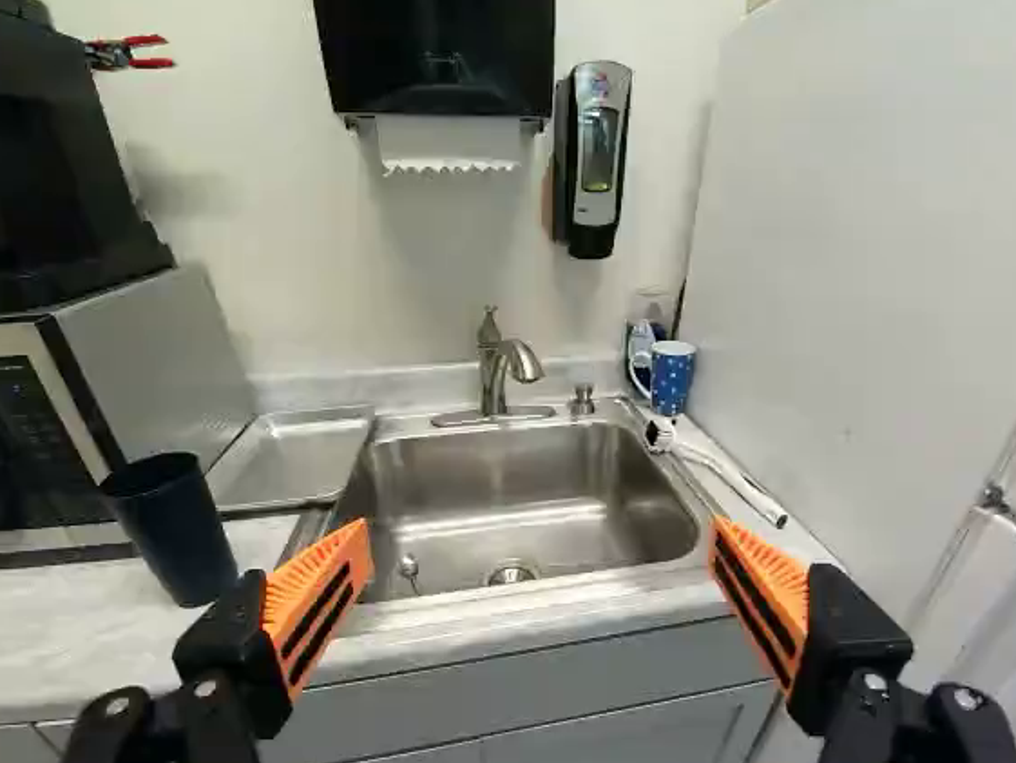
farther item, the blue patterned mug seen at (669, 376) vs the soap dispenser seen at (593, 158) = The blue patterned mug
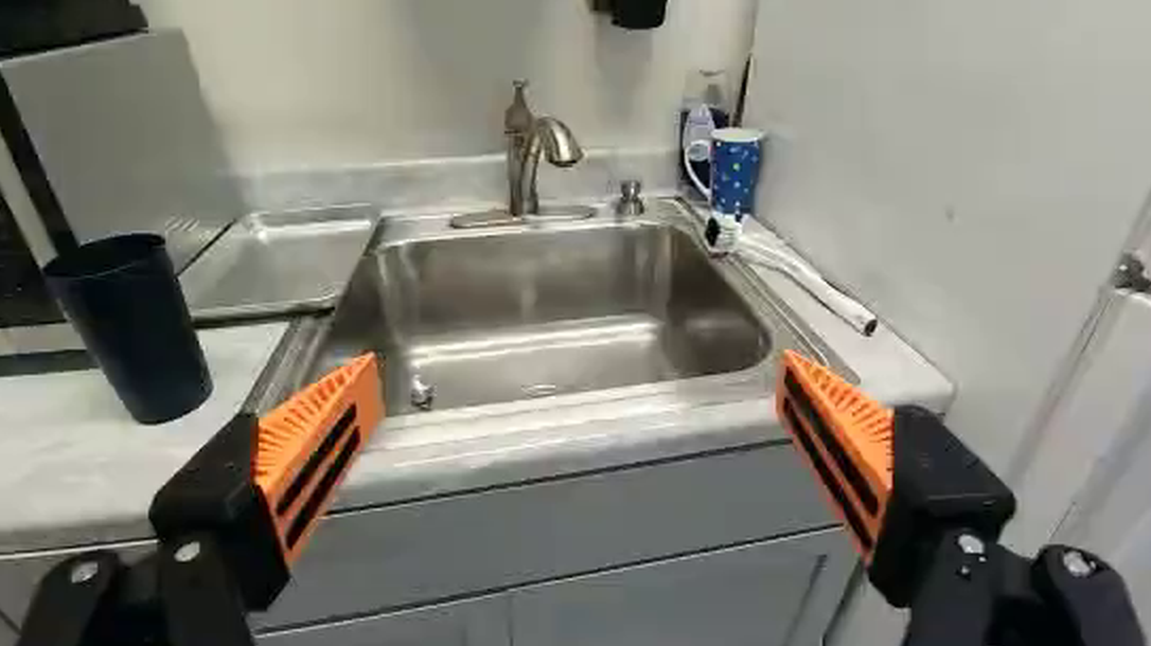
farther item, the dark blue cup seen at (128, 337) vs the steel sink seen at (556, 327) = The steel sink
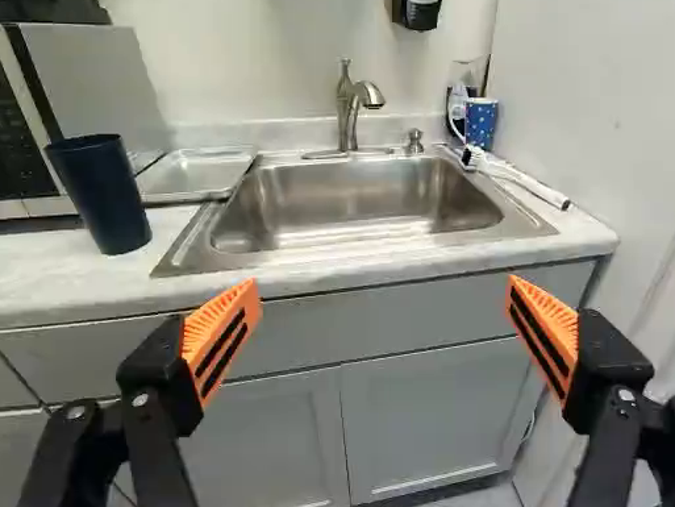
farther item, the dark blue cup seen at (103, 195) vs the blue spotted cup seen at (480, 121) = The blue spotted cup
